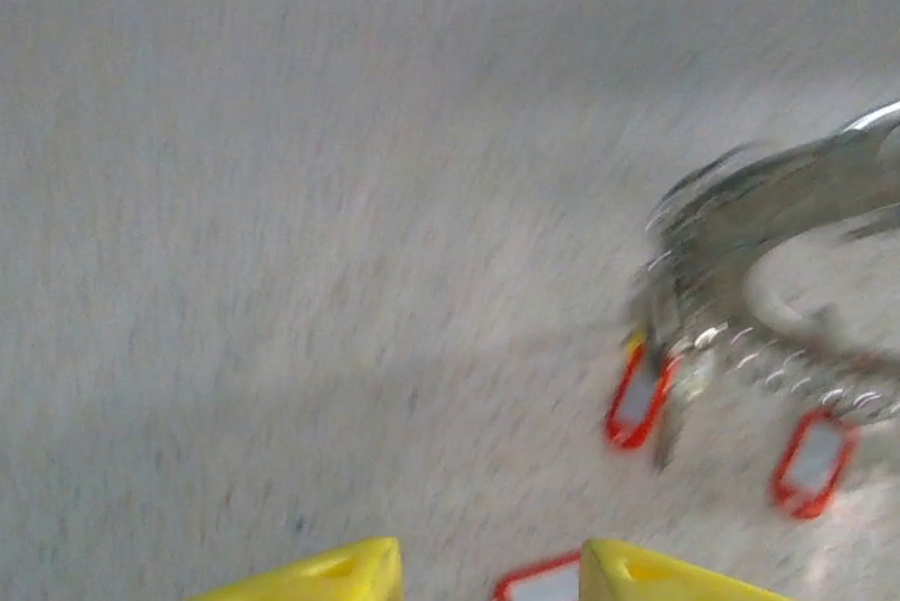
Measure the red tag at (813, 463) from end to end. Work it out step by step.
True span ≈ 4.4 cm
Endpoints: (789, 512), (836, 419)
Span in the image = √((836 - 789)² + (512 - 419)²) = 104 px
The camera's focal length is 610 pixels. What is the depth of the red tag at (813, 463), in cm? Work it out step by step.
Distance from the camera = focal length · true span / span in the image = 610 · 4.4 / 104 = 25.8 cm
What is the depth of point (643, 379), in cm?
26.0
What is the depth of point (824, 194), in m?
0.131
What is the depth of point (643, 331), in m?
0.268
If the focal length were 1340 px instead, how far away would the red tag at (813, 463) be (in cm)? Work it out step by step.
Distance from the camera = focal length · true span / span in the image = 1340 · 4.4 / 104 = 56.7 cm
